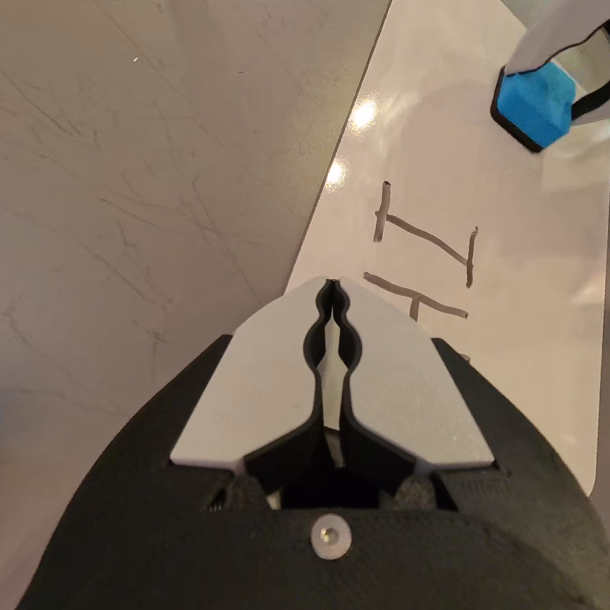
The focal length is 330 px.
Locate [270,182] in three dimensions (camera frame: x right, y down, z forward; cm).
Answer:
(-1.4, -5.3, 14.7)

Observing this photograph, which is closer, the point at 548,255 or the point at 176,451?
the point at 176,451

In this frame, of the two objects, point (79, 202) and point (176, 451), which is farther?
point (79, 202)

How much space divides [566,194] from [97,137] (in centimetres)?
29.0

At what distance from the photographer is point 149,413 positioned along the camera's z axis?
0.245 feet

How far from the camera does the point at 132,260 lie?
122mm

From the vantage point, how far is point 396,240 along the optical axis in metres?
0.167

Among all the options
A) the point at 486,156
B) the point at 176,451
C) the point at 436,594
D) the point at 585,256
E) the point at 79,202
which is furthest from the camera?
the point at 585,256

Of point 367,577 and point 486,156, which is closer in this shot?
point 367,577

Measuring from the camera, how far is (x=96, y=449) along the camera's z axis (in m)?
0.109

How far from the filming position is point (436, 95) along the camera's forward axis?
19.6cm

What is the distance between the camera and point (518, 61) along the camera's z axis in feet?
0.624

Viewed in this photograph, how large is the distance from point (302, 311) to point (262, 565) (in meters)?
0.068

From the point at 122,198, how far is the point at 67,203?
0.016m

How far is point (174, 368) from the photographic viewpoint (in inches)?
4.76

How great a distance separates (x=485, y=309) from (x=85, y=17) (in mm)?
220

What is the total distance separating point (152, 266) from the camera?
0.407 feet

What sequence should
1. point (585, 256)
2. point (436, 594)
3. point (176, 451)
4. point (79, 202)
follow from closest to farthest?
point (436, 594)
point (176, 451)
point (79, 202)
point (585, 256)

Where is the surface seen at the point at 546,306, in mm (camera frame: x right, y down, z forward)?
(158, 1, 203)

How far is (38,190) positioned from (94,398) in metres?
0.070

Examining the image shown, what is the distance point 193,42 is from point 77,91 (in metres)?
0.052

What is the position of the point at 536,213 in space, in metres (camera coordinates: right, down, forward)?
(0.159, -0.063, 0.215)

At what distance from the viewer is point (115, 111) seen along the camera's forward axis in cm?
12.9
